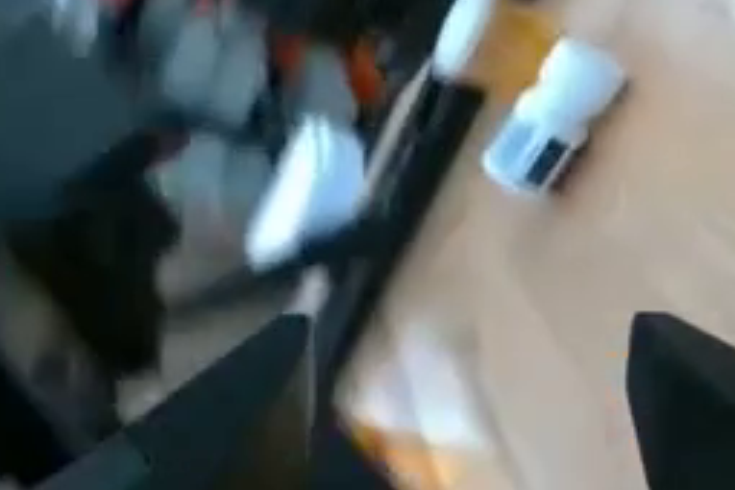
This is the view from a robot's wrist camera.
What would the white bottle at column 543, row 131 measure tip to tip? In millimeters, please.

71

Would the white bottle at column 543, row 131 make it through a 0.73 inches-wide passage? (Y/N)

N

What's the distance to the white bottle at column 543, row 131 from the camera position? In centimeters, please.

40.7

